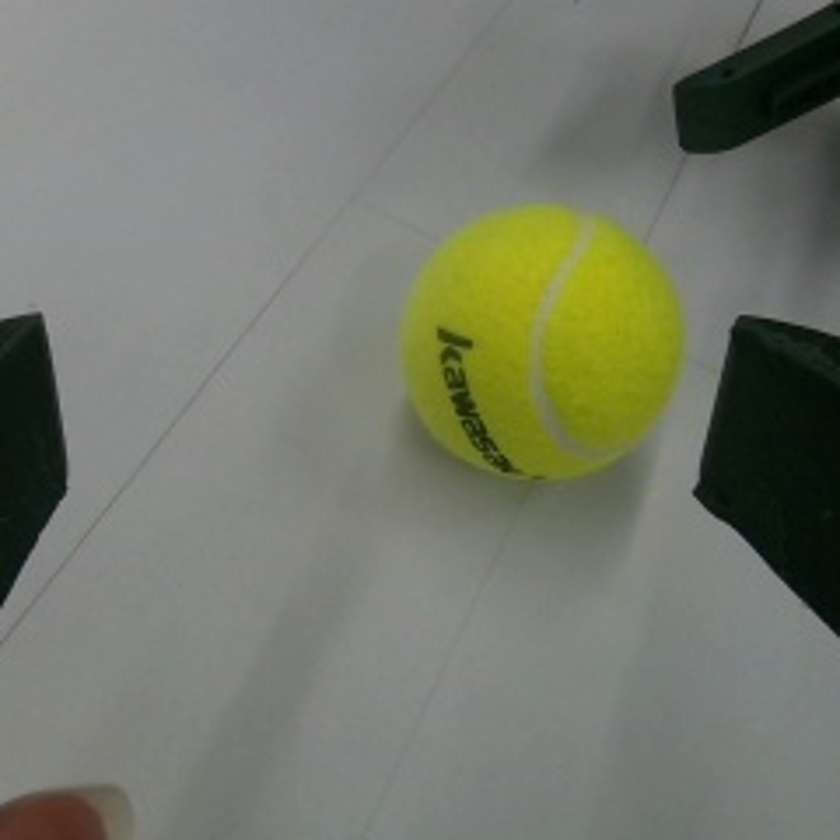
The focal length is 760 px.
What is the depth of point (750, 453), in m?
0.090
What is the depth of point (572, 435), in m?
0.167
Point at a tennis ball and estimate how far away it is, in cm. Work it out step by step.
Pixel: (544, 330)
Edges: (404, 343), (680, 343)
Size in the image = 680 - 404 = 276 px
Physical size ≈ 6.2 cm
Depth = focal length × physical size / size in the image = 760 × 6.2 / 276 = 17.1 cm
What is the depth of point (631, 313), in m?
0.164
